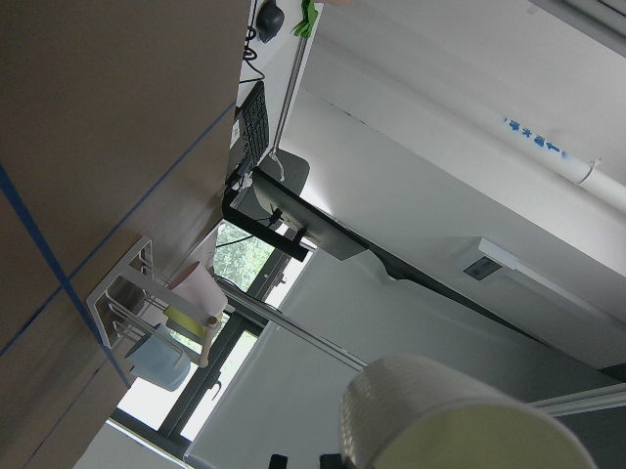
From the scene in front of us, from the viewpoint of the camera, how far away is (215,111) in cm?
71.2

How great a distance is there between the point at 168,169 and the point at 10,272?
27.6cm

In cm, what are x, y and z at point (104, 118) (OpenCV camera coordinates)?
(-20.6, -11.7, 44.8)

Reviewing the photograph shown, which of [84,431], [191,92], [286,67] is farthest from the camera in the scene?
[286,67]

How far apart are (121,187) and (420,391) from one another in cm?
46.2

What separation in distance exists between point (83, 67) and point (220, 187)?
1.975ft

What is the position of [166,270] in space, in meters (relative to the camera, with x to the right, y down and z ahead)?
(-0.306, 0.069, 0.948)

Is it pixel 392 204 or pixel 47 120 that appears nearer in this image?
pixel 47 120

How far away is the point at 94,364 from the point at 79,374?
4.6 cm

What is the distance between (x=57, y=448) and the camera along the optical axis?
917mm

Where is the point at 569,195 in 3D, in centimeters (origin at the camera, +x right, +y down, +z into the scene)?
(138.8, -22.4, 246.2)

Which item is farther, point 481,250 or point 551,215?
point 481,250

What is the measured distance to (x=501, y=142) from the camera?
2.485 meters

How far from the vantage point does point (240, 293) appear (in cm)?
141.0

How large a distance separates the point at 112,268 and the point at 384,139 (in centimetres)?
189.9

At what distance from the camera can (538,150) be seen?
237.1cm

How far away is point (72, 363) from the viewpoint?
0.738m

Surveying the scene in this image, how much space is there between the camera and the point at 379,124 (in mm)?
2361

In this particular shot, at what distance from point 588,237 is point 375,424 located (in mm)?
2584

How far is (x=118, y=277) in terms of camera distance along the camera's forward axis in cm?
69.3

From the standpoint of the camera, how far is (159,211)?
729mm

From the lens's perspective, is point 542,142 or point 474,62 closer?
point 542,142

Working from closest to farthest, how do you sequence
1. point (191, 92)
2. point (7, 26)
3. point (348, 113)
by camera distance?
1. point (7, 26)
2. point (191, 92)
3. point (348, 113)
